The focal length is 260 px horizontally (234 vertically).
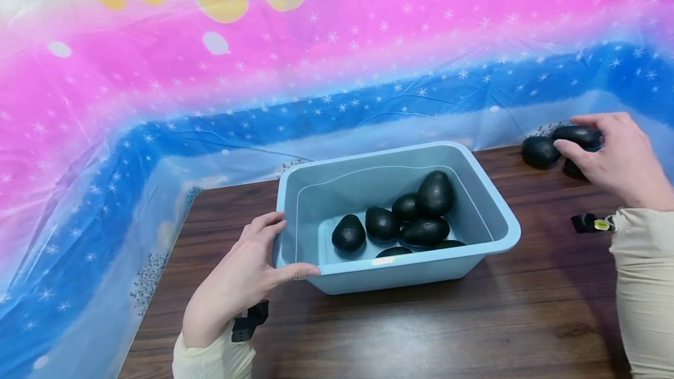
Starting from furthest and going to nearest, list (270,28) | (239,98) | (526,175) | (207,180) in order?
1. (207,180)
2. (526,175)
3. (239,98)
4. (270,28)

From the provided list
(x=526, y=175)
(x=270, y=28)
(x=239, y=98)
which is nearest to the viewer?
(x=270, y=28)

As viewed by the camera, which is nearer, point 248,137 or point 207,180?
point 248,137

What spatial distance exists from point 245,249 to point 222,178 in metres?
0.466

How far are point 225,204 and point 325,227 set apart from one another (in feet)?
0.981

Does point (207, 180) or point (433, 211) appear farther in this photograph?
point (207, 180)

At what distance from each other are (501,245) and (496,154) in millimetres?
419

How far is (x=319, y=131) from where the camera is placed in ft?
2.022

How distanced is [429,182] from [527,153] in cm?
33.4

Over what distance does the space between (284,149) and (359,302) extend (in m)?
0.415

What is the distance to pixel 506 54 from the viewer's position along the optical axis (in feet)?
1.683

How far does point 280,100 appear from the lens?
545 mm

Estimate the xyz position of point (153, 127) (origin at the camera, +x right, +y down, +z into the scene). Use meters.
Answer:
(-0.423, -0.160, 0.592)

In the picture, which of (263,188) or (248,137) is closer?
(248,137)

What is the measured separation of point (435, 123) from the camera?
620 millimetres

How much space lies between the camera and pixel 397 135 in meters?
0.638

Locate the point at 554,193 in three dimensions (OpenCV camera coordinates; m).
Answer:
(0.449, 0.006, 0.555)

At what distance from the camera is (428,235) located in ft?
1.539

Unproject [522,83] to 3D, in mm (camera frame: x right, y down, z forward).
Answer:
(377, -250, 549)

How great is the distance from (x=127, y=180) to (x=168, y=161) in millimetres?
137

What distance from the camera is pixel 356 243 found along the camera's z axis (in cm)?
49.0

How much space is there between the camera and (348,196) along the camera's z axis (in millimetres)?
586

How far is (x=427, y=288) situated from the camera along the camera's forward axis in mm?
468
